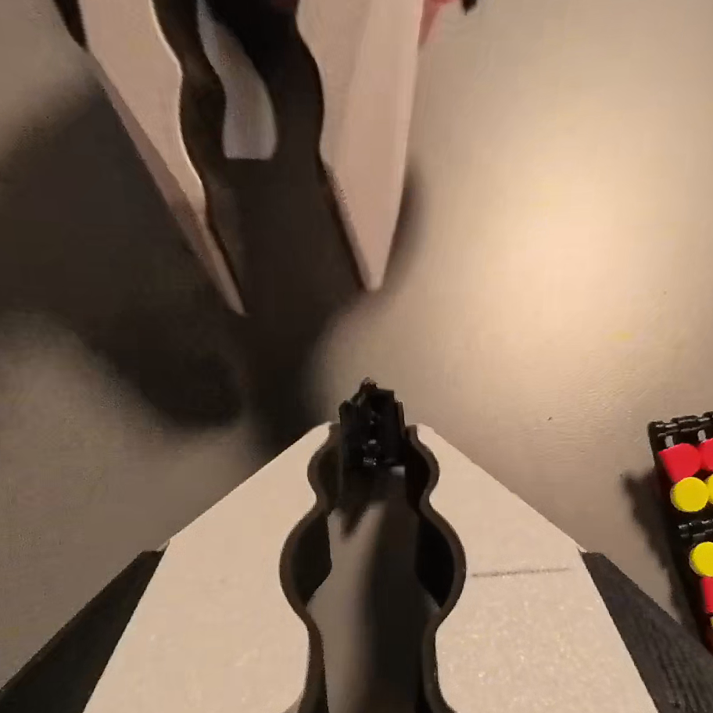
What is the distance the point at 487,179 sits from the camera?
0.674ft

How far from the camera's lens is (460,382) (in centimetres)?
17.0

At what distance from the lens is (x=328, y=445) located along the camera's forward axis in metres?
0.122

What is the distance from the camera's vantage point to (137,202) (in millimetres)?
208

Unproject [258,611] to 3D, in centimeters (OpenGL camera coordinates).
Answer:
(-1.3, -3.5, -8.0)

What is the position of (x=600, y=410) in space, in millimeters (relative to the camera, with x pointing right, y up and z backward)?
(64, -15, -163)

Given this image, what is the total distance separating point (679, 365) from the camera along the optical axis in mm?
169

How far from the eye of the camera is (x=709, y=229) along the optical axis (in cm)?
19.1

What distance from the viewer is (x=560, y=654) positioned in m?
0.071

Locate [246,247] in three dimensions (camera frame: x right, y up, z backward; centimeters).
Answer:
(-3.2, 3.0, -19.7)

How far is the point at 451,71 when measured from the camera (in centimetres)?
23.0

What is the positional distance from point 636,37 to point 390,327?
0.453 ft

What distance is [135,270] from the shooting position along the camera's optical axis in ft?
0.640

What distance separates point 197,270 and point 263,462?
64 millimetres
